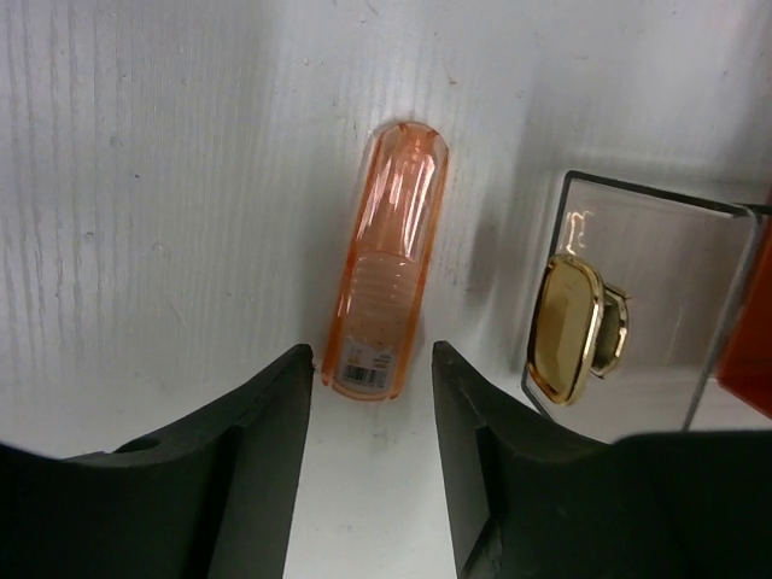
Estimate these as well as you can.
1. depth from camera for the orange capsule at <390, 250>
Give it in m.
Around 0.140 meters.
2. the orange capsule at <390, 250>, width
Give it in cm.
Around 2.6 centimeters.
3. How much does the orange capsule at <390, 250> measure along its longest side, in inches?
Around 3.4 inches.
